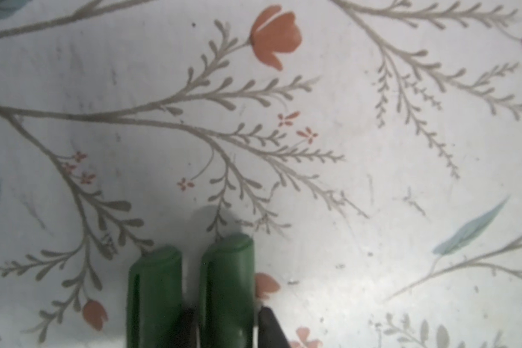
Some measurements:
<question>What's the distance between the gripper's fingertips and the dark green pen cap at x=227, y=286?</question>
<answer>Around 0.017 m.</answer>
